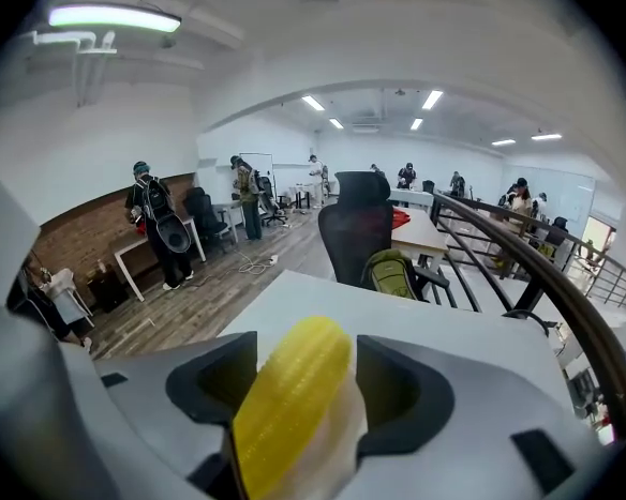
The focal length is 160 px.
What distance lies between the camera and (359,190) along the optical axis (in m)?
0.694

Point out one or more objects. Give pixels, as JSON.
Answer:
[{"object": "pale plate", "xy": [343, 437]}, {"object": "yellow corn cob", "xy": [287, 403]}]

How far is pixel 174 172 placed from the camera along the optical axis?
1.999 m

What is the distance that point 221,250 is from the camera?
8.508 ft

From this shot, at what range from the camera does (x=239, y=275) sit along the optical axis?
194.3 cm

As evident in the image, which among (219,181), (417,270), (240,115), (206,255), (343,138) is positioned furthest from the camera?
(343,138)

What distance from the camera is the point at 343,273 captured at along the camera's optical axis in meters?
0.746

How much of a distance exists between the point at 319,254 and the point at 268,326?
2207 mm

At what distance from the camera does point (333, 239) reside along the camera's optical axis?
27.20 inches

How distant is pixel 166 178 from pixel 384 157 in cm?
605.8

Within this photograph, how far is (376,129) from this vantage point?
4626 mm

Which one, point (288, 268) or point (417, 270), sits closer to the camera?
point (417, 270)

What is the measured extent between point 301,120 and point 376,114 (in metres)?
2.448

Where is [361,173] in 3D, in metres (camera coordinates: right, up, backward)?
(0.229, 0.357, -0.709)

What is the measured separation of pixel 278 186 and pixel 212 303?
12.434 ft

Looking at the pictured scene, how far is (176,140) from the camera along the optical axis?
185.2 centimetres

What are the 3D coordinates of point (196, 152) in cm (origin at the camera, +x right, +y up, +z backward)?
(-201.2, 171.6, -223.2)

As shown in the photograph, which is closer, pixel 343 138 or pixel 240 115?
pixel 240 115
